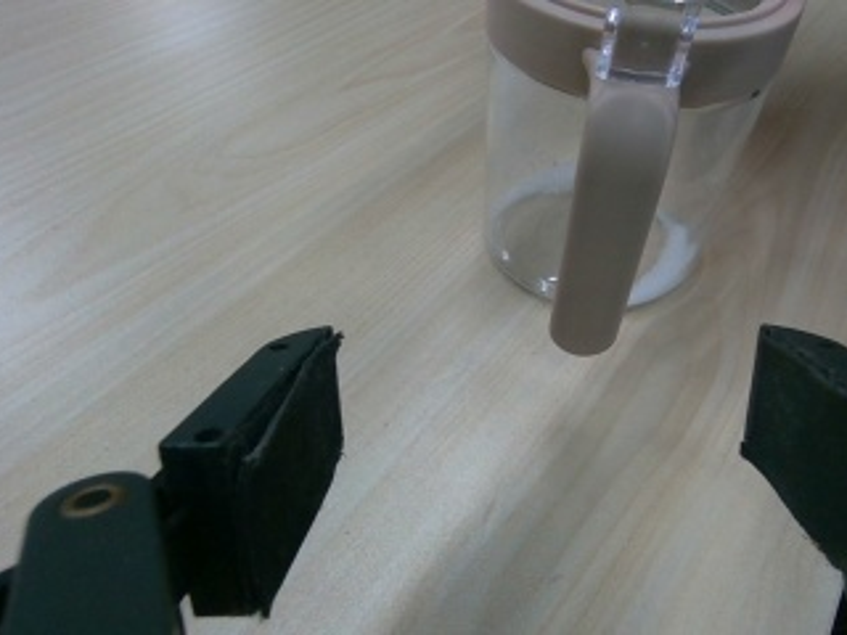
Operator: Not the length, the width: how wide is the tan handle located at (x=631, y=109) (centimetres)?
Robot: 1.7 centimetres
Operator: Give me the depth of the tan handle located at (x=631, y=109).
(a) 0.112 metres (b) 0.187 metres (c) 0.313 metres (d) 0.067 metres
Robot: (a) 0.112 metres
